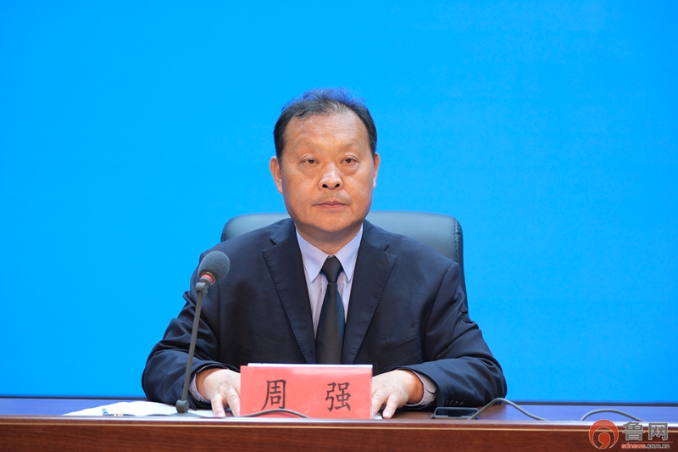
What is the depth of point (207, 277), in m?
3.007
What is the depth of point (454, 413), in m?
3.105
